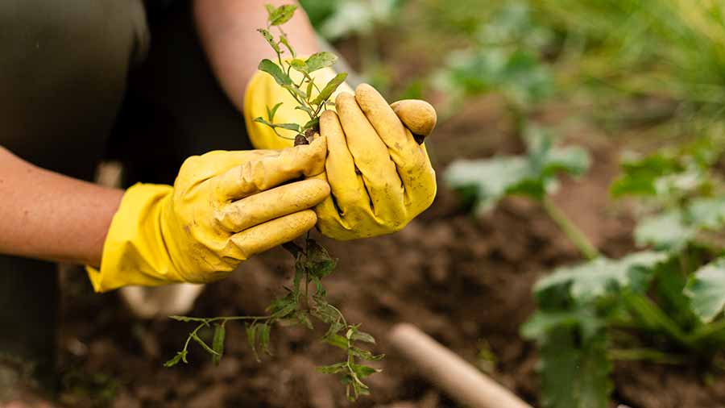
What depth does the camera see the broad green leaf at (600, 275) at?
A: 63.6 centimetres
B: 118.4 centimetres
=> B
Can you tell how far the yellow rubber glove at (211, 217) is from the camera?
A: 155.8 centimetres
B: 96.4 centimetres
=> B
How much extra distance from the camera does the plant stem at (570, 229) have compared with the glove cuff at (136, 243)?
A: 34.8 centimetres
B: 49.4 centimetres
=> A
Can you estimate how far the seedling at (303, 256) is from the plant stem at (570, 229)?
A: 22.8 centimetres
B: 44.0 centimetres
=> B
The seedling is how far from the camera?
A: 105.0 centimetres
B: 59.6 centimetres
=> A
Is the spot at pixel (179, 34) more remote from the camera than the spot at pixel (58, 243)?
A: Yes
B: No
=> A
